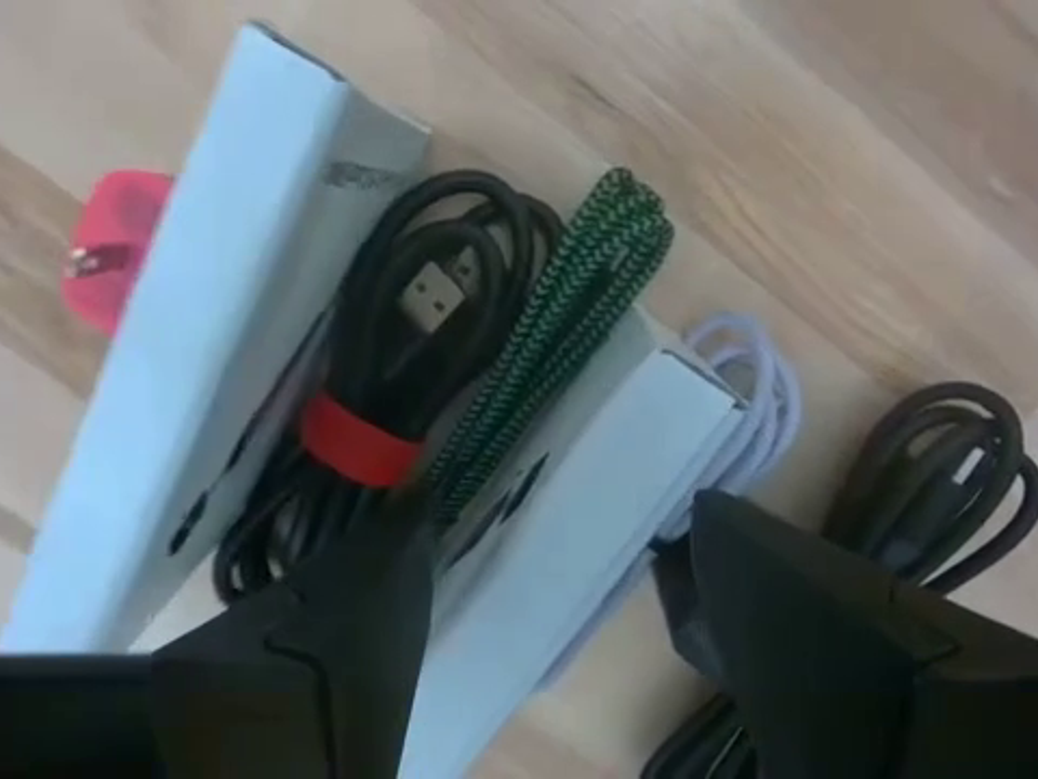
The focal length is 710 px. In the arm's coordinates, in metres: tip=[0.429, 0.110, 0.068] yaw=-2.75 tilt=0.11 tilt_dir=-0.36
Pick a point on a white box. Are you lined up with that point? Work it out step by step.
White box: at (303, 161)
Where the gripper would land: (568, 513)
Gap right in the picture ~ -0.035 m
Gap up in the picture ~ 0.051 m
Picture right, in the arm's axes = (cos(yaw), sin(yaw)) = (cos(-2.75), sin(-2.75)) = (-0.924, -0.382)
Picture up, in the arm's axes = (-sin(yaw), cos(yaw)) = (0.382, -0.924)
Move = gap right * picture right + gap up * picture up = -0.035 * (-0.924, -0.382) + 0.051 * (0.382, -0.924) = (0.052, -0.034) m
New position = tip + move = (0.429, 0.110) + (0.052, -0.034) = (0.481, 0.076) m
Length of the move = sqrt(0.052**2 + (-0.034)**2) = 0.062 m
Lined up (within 0.02 m)? 0.062 >= 0.02, so no
